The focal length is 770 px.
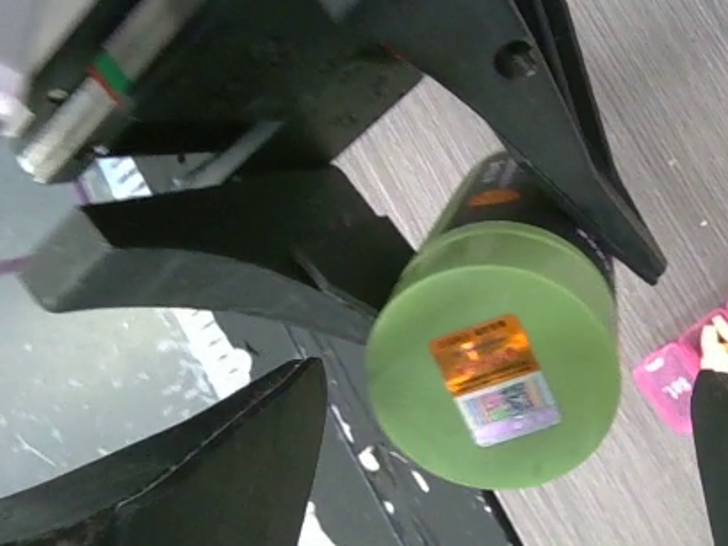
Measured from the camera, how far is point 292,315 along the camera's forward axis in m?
0.185

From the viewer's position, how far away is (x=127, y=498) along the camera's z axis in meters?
0.087

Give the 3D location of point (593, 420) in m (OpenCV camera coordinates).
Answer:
(0.043, 0.028, 0.141)

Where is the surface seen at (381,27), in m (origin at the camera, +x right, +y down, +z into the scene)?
(0.003, -0.039, 0.125)

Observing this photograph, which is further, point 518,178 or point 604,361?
point 518,178

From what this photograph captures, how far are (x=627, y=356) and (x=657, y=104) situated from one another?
0.131 meters

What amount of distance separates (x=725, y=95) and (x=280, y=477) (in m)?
0.316

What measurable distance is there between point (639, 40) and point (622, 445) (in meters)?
0.210

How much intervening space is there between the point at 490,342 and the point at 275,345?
0.350 meters

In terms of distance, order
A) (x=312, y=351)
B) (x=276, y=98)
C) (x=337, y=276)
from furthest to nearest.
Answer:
(x=312, y=351) > (x=337, y=276) > (x=276, y=98)

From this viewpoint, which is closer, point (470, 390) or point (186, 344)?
point (470, 390)

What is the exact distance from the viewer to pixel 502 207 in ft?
0.564

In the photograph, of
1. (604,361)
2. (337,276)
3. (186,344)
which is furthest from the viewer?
(186,344)

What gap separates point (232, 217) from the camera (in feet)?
0.572

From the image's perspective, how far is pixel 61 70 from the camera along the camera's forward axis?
0.139 metres

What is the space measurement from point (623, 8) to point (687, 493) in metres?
0.252

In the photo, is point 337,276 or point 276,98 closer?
point 276,98

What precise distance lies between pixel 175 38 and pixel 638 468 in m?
0.339

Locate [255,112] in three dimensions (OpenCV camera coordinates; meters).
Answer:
(-0.021, -0.033, 0.165)

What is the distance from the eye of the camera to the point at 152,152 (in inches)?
6.58

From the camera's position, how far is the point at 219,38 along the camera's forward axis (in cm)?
13.2

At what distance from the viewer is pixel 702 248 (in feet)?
1.189

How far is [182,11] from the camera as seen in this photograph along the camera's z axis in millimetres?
126
